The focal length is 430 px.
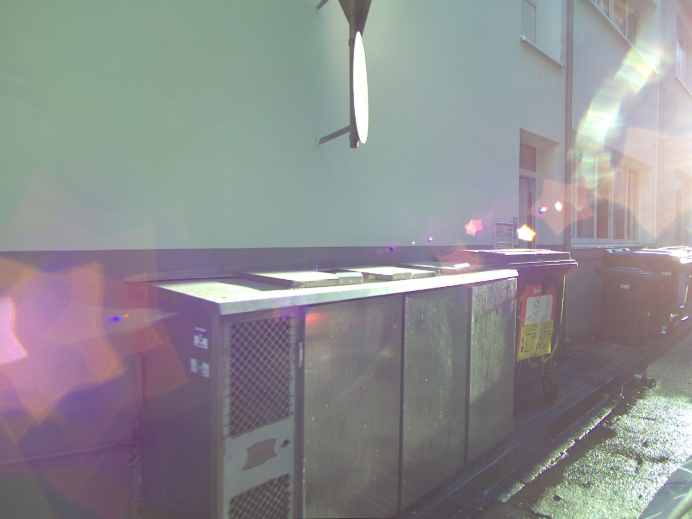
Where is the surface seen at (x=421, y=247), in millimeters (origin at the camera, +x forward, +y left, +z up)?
(3800, -670, 104)

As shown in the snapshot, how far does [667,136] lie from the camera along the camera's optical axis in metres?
9.56

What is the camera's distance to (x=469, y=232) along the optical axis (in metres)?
4.36

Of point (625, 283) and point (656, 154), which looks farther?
point (656, 154)

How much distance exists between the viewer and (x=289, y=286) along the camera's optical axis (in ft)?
9.08

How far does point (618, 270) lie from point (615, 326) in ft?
2.59

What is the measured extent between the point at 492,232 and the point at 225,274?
10.5 feet

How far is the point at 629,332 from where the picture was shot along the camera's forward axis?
19.8 feet

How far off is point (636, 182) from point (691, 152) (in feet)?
11.6

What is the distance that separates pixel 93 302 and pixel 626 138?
8.72 m

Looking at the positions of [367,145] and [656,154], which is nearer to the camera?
[367,145]

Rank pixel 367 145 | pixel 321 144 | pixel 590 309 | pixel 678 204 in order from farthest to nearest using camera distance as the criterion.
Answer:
pixel 678 204, pixel 590 309, pixel 367 145, pixel 321 144

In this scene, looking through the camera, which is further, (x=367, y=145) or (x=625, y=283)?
(x=625, y=283)

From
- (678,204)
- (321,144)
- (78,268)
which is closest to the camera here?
(78,268)

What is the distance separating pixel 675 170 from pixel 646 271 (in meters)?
6.01

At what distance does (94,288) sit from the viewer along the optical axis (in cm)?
208

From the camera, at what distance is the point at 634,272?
5.97 m

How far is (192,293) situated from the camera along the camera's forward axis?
2.34 m

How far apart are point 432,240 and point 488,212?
1.02 meters

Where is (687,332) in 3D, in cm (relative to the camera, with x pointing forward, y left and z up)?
(714, -567, -118)

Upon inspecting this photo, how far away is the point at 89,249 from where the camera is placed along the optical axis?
2.07 m

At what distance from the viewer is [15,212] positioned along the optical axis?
1893 millimetres

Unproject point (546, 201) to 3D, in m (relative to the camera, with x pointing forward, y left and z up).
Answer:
(5.96, -2.80, 0.77)
